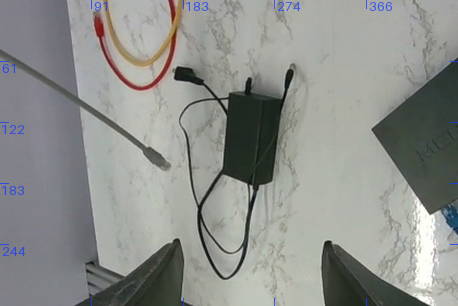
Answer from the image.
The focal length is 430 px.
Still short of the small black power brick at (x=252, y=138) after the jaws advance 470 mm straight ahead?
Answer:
no
